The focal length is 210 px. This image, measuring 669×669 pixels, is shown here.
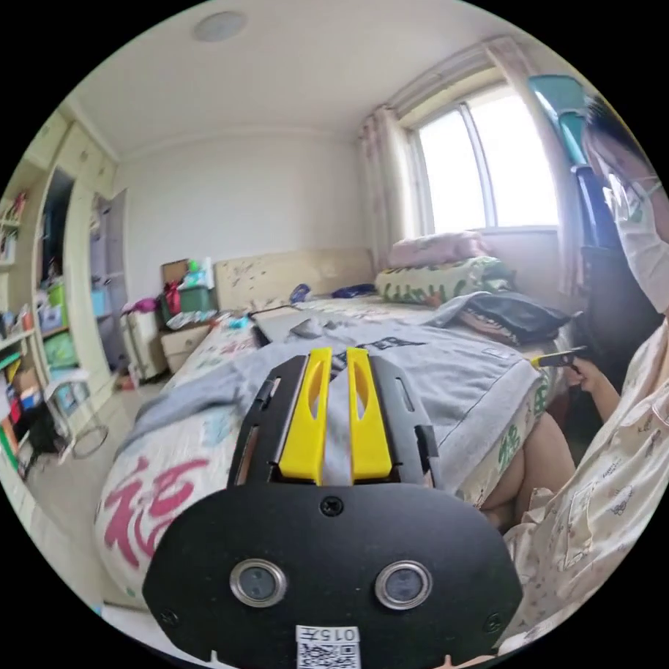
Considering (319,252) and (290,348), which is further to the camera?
(319,252)

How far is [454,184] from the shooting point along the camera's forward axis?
2.329 metres

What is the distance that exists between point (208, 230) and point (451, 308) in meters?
3.508

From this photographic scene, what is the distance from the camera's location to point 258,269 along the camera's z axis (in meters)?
3.114

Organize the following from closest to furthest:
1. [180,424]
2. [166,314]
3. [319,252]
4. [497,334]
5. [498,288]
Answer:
1. [180,424]
2. [497,334]
3. [498,288]
4. [166,314]
5. [319,252]

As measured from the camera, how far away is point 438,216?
273.7cm

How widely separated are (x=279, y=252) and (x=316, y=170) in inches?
70.16

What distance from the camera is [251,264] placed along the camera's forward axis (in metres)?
3.064

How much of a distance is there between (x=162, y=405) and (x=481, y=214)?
3577 millimetres

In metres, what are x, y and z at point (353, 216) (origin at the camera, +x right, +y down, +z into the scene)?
(0.364, -2.267, 3.594)

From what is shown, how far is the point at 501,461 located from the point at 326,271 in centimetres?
354.0

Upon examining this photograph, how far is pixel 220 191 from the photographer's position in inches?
104.39

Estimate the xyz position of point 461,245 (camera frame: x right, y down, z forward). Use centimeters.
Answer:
(117.5, -84.3, 161.2)

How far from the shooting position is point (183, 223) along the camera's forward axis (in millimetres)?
2527

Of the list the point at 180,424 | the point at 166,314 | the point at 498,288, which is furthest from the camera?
the point at 166,314

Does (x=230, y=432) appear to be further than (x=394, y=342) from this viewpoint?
No

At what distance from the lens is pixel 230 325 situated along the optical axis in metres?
1.998

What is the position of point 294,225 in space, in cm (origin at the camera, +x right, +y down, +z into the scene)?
(-68.4, -188.0, 324.0)

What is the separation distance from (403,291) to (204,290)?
2662mm

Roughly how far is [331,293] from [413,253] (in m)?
1.637

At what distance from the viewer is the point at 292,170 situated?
3006 millimetres

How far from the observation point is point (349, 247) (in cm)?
369.0
